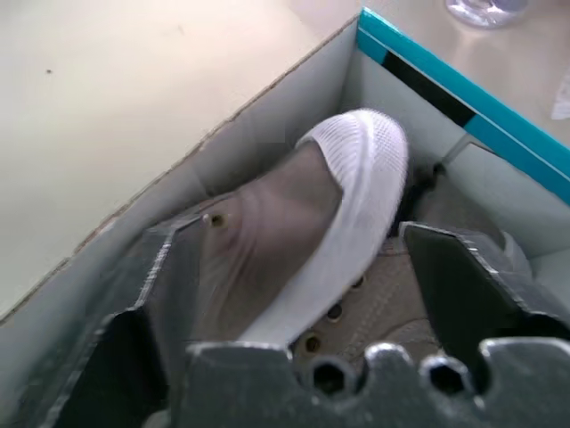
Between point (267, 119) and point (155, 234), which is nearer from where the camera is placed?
point (155, 234)

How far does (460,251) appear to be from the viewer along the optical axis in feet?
0.240

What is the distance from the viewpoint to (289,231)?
119 mm

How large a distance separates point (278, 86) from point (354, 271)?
77 mm

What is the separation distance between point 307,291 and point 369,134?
0.195 feet

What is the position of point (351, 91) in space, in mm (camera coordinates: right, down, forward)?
(35, -61, 178)

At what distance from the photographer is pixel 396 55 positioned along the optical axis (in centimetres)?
14.4

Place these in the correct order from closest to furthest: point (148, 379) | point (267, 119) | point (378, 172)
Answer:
point (148, 379)
point (378, 172)
point (267, 119)

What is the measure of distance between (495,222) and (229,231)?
125 millimetres

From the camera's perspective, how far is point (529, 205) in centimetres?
14.6

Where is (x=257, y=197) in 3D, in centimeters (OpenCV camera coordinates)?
(-0.9, -0.5, 12.6)

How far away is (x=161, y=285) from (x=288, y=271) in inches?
2.39

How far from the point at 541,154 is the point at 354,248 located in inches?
3.11

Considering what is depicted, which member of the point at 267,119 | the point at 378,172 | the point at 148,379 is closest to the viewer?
the point at 148,379

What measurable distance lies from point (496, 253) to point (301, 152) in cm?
7.7

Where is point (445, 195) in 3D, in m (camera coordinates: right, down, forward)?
(0.076, -0.008, 0.164)

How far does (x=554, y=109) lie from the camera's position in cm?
23.0

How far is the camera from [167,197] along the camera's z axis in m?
0.132

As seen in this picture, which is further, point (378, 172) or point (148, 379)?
point (378, 172)

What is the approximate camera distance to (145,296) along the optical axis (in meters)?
0.059

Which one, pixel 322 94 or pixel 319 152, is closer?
pixel 319 152

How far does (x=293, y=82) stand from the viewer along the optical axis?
5.68 inches

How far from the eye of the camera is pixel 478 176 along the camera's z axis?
0.154 metres
